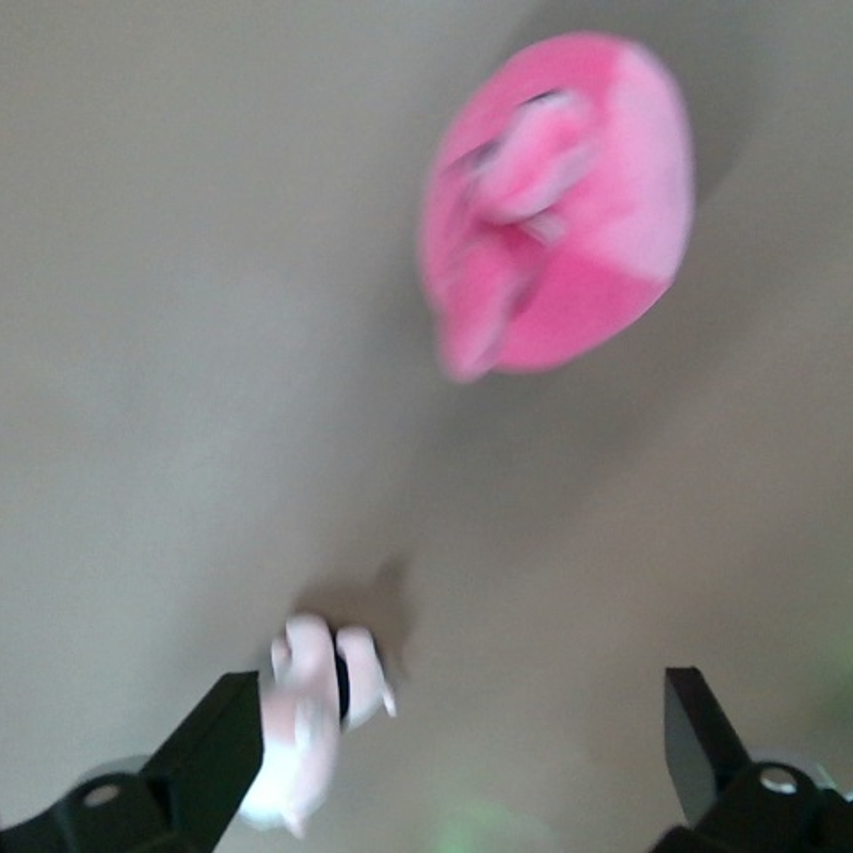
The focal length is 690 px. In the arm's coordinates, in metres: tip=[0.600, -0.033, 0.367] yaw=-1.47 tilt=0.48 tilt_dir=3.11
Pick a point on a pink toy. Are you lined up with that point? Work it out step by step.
Pink toy: at (558, 214)
Going straight down, the gripper lands at: (521, 216)
Offset right in the picture ≈ 0.023 m
Offset up in the picture ≈ 0.039 m
Picture right, in the arm's axes = (cos(yaw), sin(yaw)) = (cos(-1.47), sin(-1.47)) = (0.101, -0.995)
Picture up, in the arm's axes = (-sin(yaw), cos(yaw)) = (0.995, 0.101)
Move = offset right × picture right + offset up × picture up = 0.023 × (0.101, -0.995) + 0.039 × (0.995, 0.101) = (0.041, -0.019) m
Target = tip + move = (0.600, -0.033) + (0.041, -0.019) = (0.641, -0.052) m
Length of the move = √(0.041² + (-0.019)²) = 0.045 m
Lined up (within 0.02 m)? 0.045 ≥ 0.02, so no
